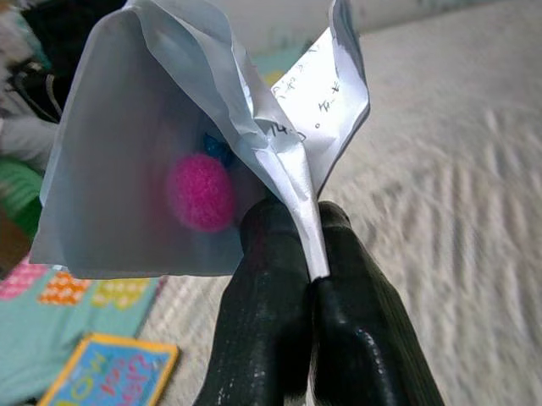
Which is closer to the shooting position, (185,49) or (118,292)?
(185,49)

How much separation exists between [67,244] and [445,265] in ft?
1.524

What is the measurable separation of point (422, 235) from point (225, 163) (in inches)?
17.99

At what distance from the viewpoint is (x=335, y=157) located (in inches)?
3.92

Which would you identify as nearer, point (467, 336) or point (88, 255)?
point (88, 255)

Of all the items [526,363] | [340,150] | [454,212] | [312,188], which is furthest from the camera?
[454,212]

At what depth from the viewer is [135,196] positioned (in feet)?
0.296

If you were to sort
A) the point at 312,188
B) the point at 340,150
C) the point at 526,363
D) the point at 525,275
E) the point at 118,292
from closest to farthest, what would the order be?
the point at 312,188
the point at 340,150
the point at 526,363
the point at 525,275
the point at 118,292

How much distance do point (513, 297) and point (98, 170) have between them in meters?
0.454

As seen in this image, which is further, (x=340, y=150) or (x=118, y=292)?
(x=118, y=292)

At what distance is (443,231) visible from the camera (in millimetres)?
483

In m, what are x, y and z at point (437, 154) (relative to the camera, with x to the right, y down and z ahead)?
(0.297, -0.081, 0.607)

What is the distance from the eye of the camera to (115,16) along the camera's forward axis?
78mm

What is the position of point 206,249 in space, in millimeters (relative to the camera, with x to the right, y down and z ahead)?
(-19, 15, 104)

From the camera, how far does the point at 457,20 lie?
1.001 m

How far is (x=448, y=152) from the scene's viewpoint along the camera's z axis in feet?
1.975

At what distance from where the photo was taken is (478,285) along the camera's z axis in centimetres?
41.0

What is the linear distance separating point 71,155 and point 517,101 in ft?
2.557

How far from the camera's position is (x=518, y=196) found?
48.4cm

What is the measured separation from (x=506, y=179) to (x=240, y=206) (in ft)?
1.813

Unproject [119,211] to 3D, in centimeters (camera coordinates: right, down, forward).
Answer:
(-3.8, 0.3, 8.7)

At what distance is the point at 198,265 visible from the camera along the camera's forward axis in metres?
0.105

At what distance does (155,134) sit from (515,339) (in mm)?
419
